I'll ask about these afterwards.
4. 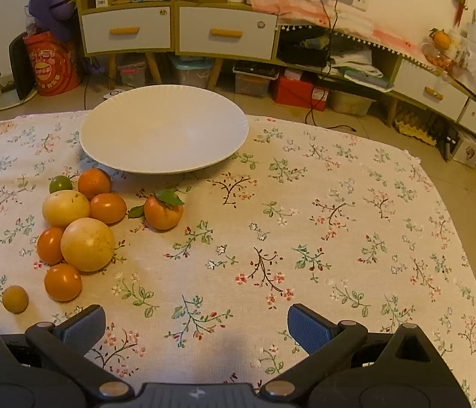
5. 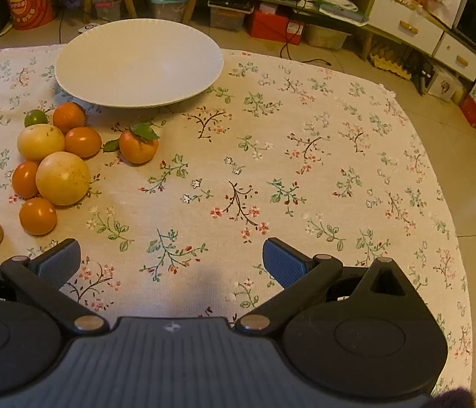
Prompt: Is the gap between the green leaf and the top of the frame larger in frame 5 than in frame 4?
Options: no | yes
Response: no

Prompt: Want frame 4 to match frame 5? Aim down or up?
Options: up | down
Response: down

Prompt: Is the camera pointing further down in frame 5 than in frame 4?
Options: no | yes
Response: yes

